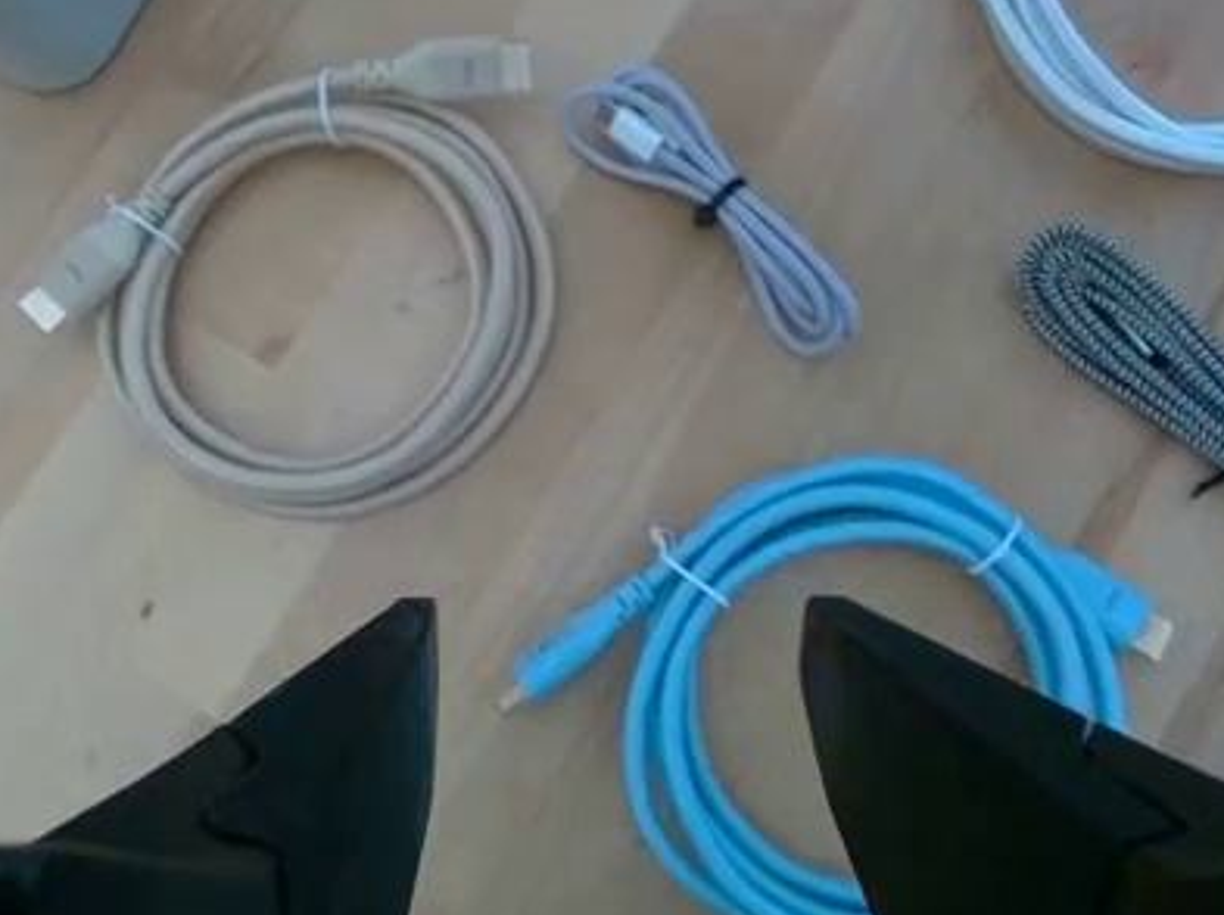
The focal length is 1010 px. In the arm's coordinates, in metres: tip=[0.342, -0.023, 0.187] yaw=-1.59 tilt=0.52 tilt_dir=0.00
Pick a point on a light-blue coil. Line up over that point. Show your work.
Light-blue coil: pixel (1038, 589)
Where the gripper would land: (565, 631)
Gap right in the image ≈ 0.131 m
Gap up in the image ≈ 0.011 m
Image right, in the arm's axes = (cos(yaw), sin(yaw)) = (cos(-1.59), sin(-1.59)) = (-0.019, -1.000)
Image up, in the arm's axes = (-sin(yaw), cos(yaw)) = (1.000, -0.019)
Move = gap right · image right + gap up · image up = 0.131 · (-0.019, -1.000) + 0.011 · (1.000, -0.019) = (0.009, -0.131) m
Target = tip + move = (0.342, -0.023) + (0.009, -0.131) = (0.351, -0.154) m
Length of the move = √(0.009² + (-0.131)²) = 0.131 m
Lined up before moving (within 0.02 m)? 0.131 ≥ 0.02, so no
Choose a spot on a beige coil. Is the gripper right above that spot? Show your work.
Beige coil: pixel (331, 278)
Where the gripper would land: (565, 631)
Gap right in the image ≈ -0.074 m
Gap up in the image ≈ 0.112 m
Image right, in the arm's axes = (cos(yaw), sin(yaw)) = (cos(-1.59), sin(-1.59)) = (-0.019, -1.000)
Image up, in the arm's axes = (-sin(yaw), cos(yaw)) = (1.000, -0.019)
Move = gap right · image right + gap up · image up = -0.074 · (-0.019, -1.000) + 0.112 · (1.000, -0.019) = (0.113, 0.072) m
Target = tip + move = (0.342, -0.023) + (0.113, 0.072) = (0.455, 0.049) m
Length of the move = √(0.113² + 0.072²) = 0.134 m
Lined up (within 0.02 m)? 0.134 ≥ 0.02, so no
